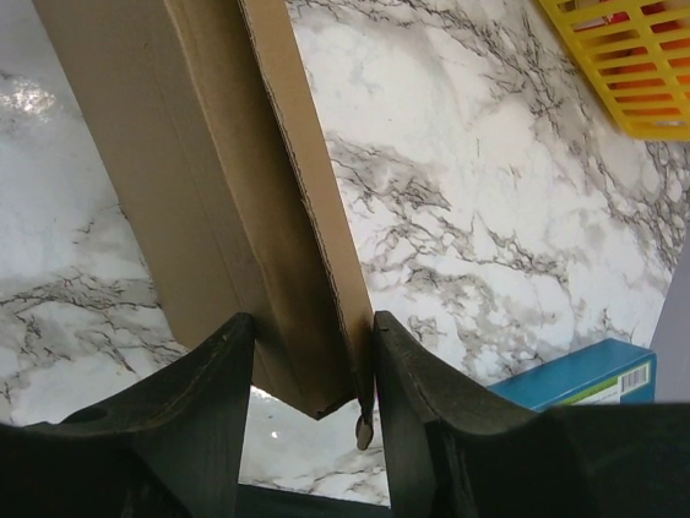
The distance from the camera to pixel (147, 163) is 0.170 metres.
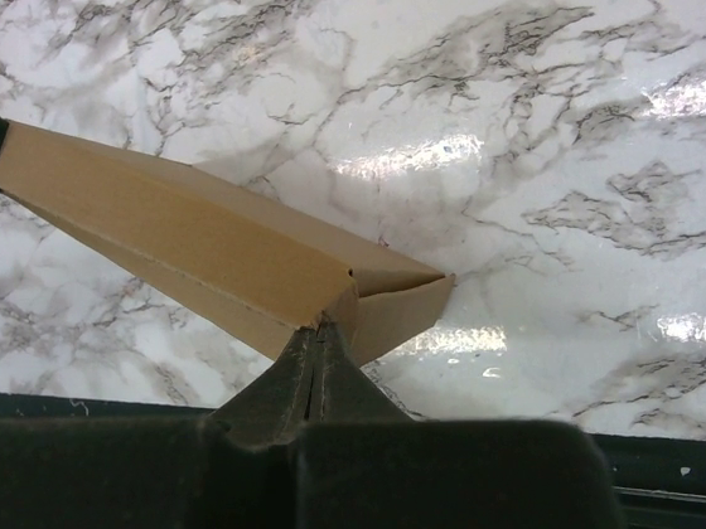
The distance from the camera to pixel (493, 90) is 0.255 metres.
